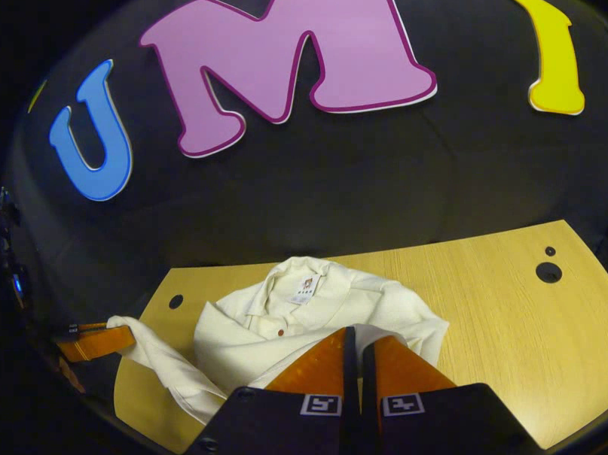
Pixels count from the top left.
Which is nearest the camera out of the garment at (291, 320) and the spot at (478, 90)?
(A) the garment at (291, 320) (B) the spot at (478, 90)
(B)

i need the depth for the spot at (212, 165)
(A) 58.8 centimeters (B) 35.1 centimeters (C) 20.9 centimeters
(B)

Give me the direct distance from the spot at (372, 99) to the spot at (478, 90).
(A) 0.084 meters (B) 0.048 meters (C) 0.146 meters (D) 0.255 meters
(C)

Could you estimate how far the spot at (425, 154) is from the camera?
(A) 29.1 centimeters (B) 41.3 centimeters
(A)

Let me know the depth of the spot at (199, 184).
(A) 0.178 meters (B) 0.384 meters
(B)

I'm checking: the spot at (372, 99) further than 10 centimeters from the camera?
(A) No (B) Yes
(B)

